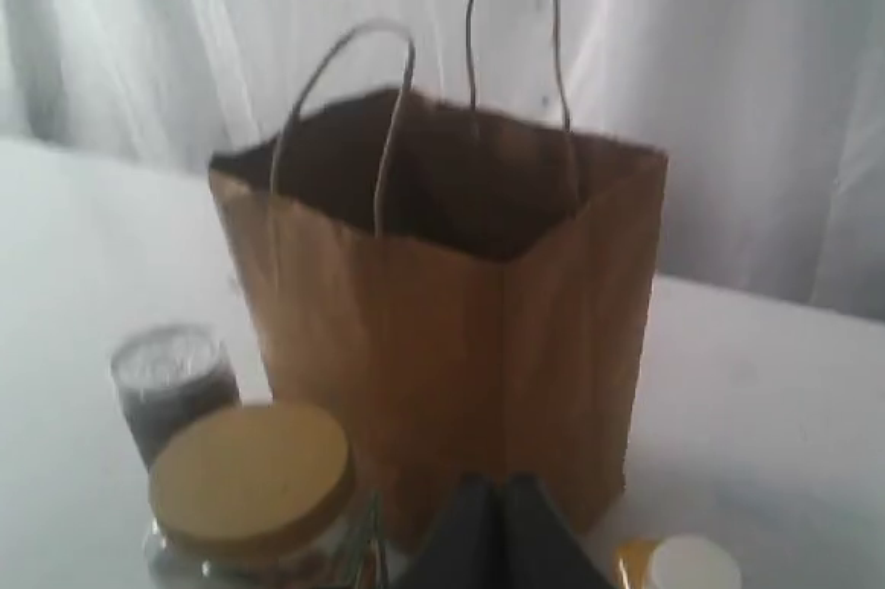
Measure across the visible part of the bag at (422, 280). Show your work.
Physical size ≈ 27.5 cm
Endpoints: (387, 534), (448, 103)
Size in pixels = √((448 − 387)² + (534 − 103)²) = 435 px
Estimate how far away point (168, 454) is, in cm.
36.5
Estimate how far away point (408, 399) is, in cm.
38.4
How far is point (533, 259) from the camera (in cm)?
32.4
